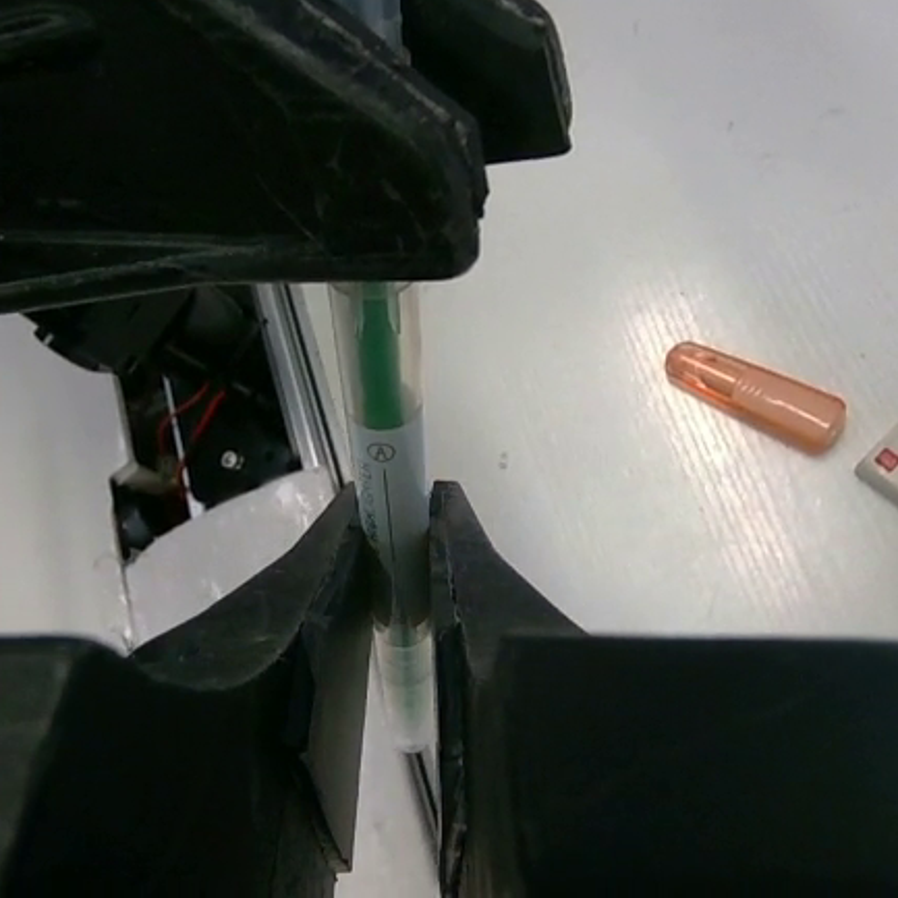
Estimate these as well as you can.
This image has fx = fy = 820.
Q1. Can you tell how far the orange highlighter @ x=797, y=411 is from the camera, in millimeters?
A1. 370 mm.

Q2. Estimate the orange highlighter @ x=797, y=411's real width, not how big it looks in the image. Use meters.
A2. About 0.026 m.

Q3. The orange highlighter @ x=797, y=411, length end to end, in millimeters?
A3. Probably 86 mm.

